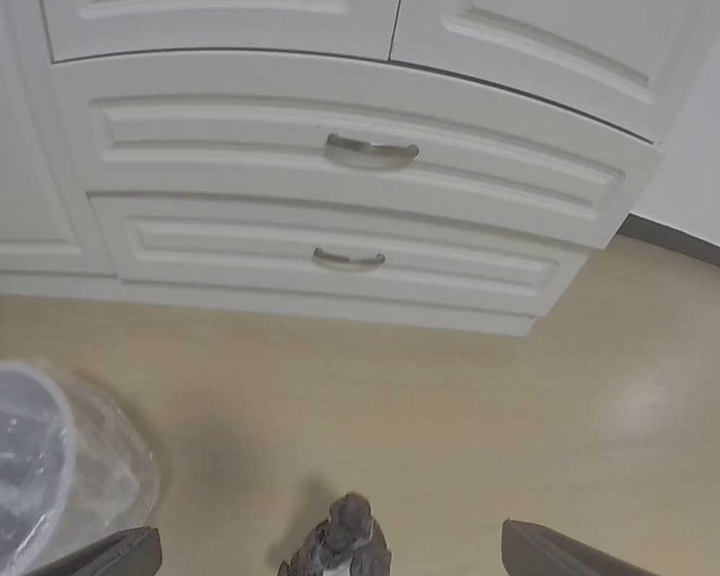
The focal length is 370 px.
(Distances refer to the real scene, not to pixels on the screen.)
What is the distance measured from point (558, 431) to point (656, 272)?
2.977 ft

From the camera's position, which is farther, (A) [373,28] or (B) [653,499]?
(B) [653,499]

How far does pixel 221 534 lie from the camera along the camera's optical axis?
1.315ft

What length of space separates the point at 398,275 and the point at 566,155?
30.5cm

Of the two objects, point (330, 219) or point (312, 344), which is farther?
point (312, 344)

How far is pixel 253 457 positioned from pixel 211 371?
17.0 centimetres

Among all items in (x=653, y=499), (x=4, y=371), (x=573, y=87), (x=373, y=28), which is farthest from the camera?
(x=653, y=499)

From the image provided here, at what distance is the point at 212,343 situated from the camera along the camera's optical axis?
0.620 meters

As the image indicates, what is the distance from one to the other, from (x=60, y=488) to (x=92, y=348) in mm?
431

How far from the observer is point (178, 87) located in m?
0.376

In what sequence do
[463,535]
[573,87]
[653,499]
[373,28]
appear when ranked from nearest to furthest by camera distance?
[373,28] < [573,87] < [463,535] < [653,499]

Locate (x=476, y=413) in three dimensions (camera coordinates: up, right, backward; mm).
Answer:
(-210, 205, -613)

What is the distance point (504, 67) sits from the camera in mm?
396

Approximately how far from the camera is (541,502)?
1.672 ft

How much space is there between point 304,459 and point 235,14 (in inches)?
22.25

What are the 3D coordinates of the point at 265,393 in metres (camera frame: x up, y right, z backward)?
(-0.167, -0.150, -0.569)

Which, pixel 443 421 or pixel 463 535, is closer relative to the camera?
pixel 463 535

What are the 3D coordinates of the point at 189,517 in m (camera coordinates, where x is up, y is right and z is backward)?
(-0.302, -0.225, -0.407)

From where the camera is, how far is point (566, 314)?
85.2cm

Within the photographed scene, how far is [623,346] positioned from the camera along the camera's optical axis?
2.687ft

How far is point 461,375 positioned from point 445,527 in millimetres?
278

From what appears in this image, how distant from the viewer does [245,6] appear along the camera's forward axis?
13.27 inches

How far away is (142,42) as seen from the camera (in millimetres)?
343
